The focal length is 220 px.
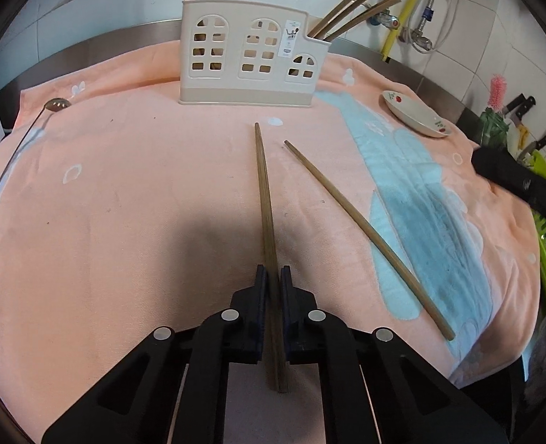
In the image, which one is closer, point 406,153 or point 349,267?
point 349,267

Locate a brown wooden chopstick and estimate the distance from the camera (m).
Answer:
(262, 186), 0.171 m

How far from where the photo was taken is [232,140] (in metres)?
0.202

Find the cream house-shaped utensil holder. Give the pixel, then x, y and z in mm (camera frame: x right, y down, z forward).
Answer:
[250,58], at (-27, -194, 207)

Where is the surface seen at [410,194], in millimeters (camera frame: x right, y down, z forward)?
(153, -29, 208)

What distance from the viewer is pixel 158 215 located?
13.7 cm

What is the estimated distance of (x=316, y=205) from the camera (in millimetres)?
169

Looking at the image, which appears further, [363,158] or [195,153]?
[363,158]

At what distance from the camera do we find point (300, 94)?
0.882ft

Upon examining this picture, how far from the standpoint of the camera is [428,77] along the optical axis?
0.426 m

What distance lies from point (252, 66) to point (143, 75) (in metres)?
0.195

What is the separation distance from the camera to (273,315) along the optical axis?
114mm

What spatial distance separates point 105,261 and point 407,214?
0.256 metres

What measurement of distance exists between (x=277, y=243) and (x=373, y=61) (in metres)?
0.514

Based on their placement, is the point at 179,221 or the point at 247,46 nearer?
the point at 179,221

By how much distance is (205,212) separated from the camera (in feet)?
0.480

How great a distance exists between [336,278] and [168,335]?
105 mm

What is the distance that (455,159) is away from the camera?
1.040ft

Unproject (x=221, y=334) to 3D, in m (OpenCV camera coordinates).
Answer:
(-0.018, 0.039, 0.068)
